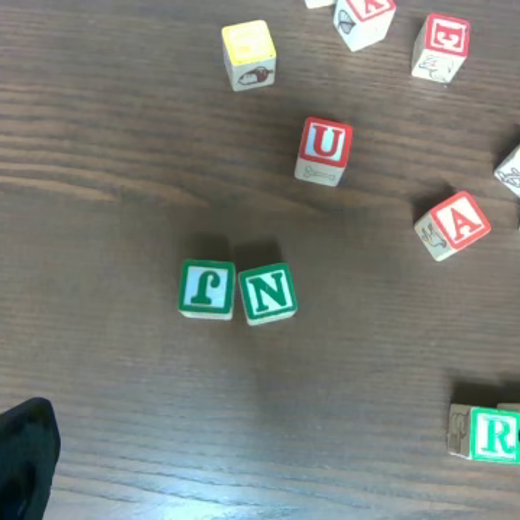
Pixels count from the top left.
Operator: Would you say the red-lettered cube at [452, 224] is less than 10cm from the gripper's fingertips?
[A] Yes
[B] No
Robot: B
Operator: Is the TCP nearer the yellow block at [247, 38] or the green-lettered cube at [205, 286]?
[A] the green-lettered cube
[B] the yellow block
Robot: A
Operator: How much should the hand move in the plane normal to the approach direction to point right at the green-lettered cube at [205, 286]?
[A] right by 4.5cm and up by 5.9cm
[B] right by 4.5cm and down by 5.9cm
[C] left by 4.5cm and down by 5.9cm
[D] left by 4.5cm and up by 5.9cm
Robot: C
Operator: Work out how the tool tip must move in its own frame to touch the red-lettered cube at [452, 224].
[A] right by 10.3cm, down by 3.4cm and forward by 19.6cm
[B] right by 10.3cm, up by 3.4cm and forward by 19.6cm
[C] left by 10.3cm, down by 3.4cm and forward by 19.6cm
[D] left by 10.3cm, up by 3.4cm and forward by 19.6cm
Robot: A
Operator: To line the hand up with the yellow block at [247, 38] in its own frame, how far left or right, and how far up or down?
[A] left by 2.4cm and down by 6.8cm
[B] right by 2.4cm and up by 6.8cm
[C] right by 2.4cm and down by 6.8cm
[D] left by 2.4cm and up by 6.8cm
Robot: D
